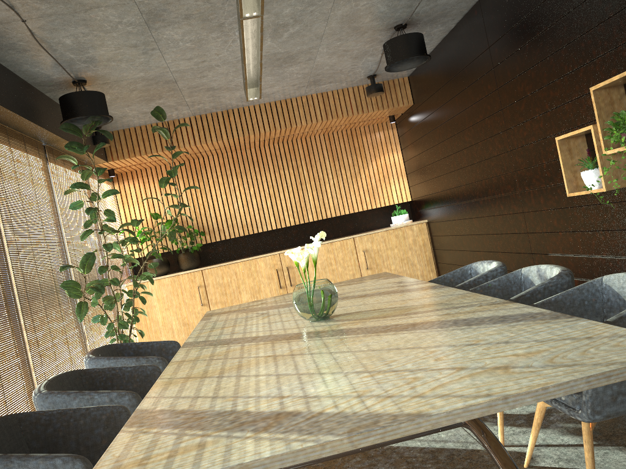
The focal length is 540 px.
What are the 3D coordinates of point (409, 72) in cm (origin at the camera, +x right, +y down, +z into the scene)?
(144, -242, 807)

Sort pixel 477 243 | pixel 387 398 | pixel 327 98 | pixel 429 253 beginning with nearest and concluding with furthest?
pixel 387 398 < pixel 477 243 < pixel 327 98 < pixel 429 253

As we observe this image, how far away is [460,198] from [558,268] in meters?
3.92

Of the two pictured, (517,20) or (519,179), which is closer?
(517,20)

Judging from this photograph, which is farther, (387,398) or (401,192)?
(401,192)

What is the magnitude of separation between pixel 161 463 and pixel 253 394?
55cm

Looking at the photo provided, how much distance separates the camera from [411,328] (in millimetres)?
2622

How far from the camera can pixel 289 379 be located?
2158 mm

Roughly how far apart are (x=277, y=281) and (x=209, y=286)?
106 cm

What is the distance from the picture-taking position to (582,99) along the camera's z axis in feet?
14.3

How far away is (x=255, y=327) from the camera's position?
3678 mm

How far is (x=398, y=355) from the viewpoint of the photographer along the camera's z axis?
7.13 feet

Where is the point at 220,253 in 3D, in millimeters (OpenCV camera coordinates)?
(-1588, 330, 9298)

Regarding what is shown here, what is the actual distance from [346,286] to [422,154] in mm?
4137

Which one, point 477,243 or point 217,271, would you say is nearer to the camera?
point 477,243

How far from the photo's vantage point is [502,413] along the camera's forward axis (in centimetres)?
327

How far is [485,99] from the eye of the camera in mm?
5980

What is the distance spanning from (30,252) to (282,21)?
128 inches

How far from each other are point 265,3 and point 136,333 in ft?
18.3

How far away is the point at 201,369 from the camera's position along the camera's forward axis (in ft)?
8.80

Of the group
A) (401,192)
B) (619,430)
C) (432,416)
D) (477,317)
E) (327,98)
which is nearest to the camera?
(432,416)

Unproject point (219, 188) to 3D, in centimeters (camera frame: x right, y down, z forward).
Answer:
(-160, -79, 931)

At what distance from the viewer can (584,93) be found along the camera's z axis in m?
4.30
